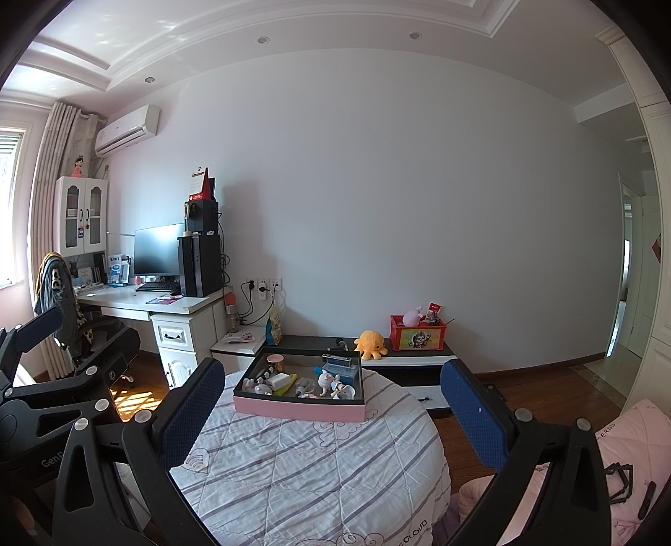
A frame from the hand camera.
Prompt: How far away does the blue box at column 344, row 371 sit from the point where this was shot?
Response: 0.65 m

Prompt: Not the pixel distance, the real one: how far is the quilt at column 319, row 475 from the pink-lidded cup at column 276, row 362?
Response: 0.35 m

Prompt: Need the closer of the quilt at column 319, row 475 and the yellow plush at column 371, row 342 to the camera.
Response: the quilt

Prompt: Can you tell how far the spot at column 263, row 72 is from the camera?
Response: 1.46 m

